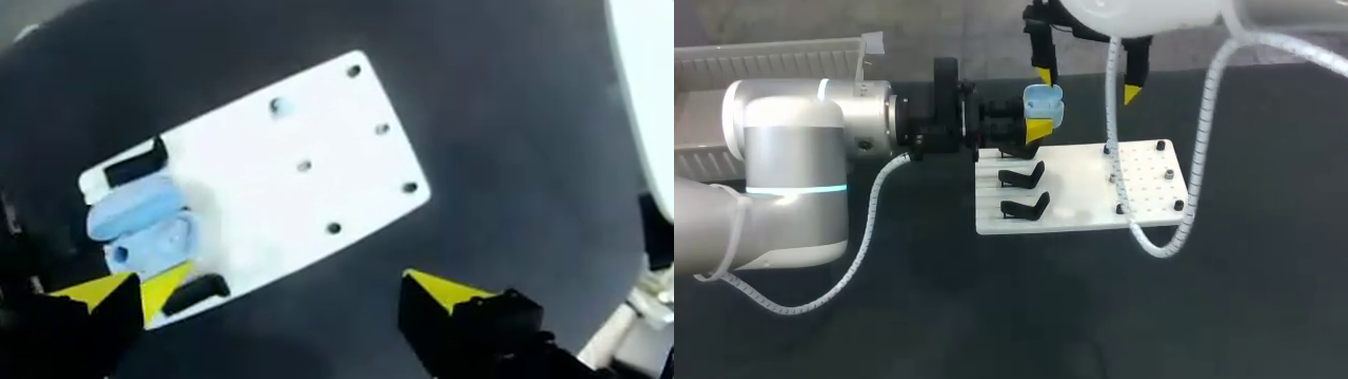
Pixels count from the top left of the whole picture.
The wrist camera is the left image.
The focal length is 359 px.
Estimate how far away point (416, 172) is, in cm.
31.7
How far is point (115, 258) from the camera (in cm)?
14.9
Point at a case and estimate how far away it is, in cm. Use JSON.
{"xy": [142, 224], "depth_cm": 15.0}
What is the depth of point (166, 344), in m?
0.28
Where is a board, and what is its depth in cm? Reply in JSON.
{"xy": [276, 166], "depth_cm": 31.0}
